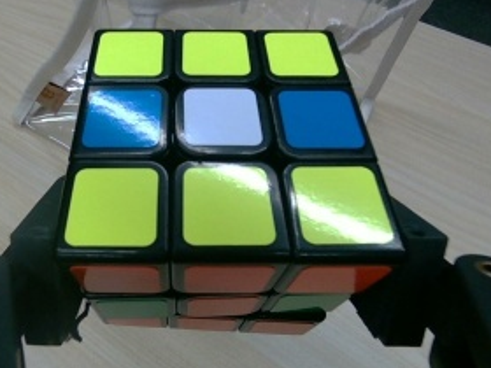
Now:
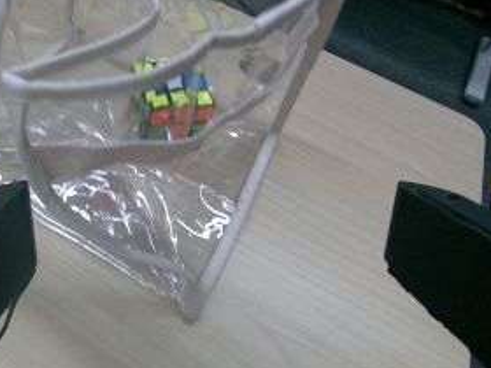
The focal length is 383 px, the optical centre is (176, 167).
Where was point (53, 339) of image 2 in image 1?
hidden
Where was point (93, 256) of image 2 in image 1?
hidden
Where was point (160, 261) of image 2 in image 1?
hidden
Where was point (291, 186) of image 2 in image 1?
[394, 155]
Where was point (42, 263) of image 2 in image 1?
hidden
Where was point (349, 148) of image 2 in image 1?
[455, 116]
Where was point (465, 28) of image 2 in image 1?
out of view
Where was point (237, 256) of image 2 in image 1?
hidden
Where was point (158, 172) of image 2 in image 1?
hidden
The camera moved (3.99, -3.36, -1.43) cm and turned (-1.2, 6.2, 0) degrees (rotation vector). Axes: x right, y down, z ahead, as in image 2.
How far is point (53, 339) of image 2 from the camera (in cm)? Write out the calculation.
In image 1: hidden, so can't triangulate
Depth by eye ≈ 24.4 cm
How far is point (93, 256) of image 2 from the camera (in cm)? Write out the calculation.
In image 1: hidden, so can't triangulate
Depth by eye ≈ 27.9 cm
